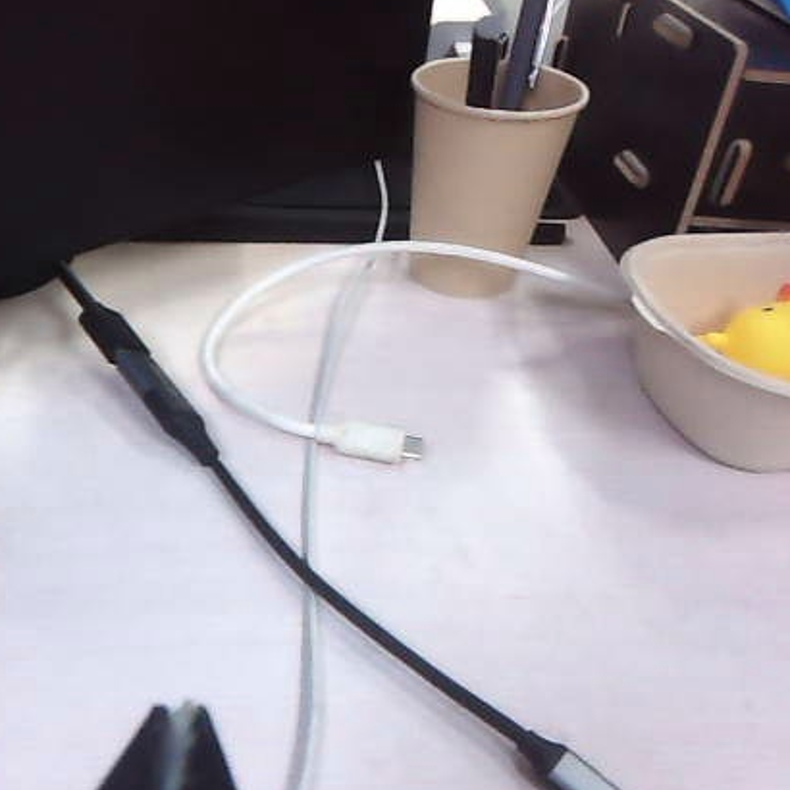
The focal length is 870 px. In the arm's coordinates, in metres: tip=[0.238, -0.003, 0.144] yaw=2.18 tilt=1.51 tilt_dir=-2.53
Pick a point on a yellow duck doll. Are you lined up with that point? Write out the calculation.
Yellow duck doll: at (789, 340)
Going straight down, the gripper lands: below the image
Error right in the image ~ 0.207 m
Error up in the image ~ 0.235 m
Image right, in the arm's axes = (cos(yaw), sin(yaw)) = (cos(2.18), sin(2.18)) = (-0.572, 0.820)
Image up, in the arm's axes = (-sin(yaw), cos(yaw)) = (-0.820, -0.572)
Move = error right * image right + error up * image up = 0.207 * (-0.572, 0.820) + 0.235 * (-0.820, -0.572) = (-0.311, 0.035) m
Goal = tip + move = (0.238, -0.003) + (-0.311, 0.035) = (-0.073, 0.032) m
Distance to move = sqrt((-0.311)**2 + 0.035**2) = 0.313 m
Lined up (within 0.02 m)? 0.313 >= 0.02, so no
